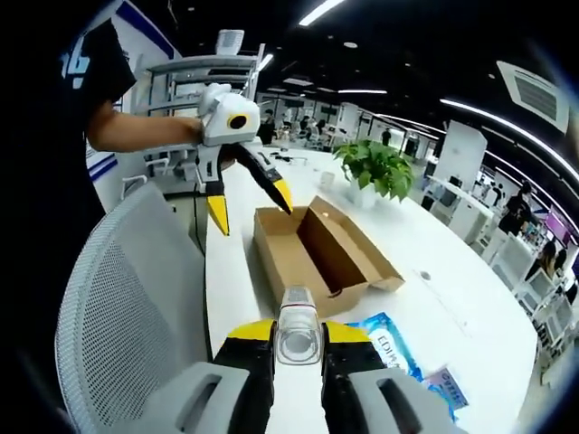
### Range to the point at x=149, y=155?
Roughly 1725 mm from the viewpoint.

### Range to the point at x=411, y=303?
Roughly 402 mm from the viewpoint.

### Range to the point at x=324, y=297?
Roughly 289 mm from the viewpoint.

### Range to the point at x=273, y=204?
Roughly 701 mm from the viewpoint.

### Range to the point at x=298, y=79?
Roughly 4490 mm from the viewpoint.

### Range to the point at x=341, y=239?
Roughly 558 mm from the viewpoint.

